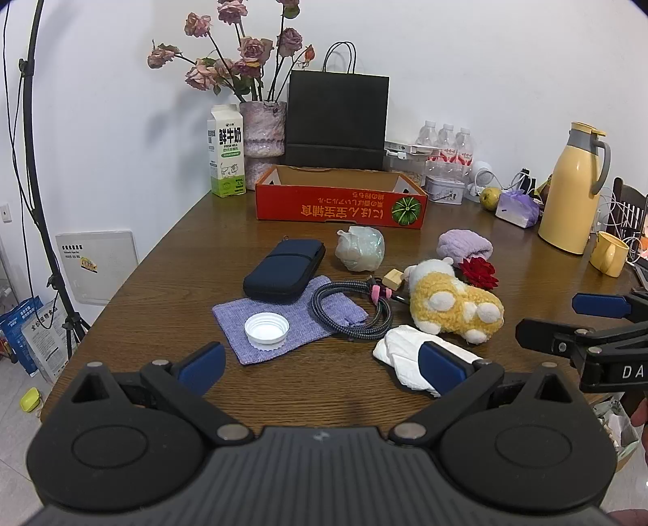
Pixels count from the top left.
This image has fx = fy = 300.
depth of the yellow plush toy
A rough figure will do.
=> 272 mm
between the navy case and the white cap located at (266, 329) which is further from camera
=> The navy case
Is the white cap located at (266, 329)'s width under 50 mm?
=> Yes
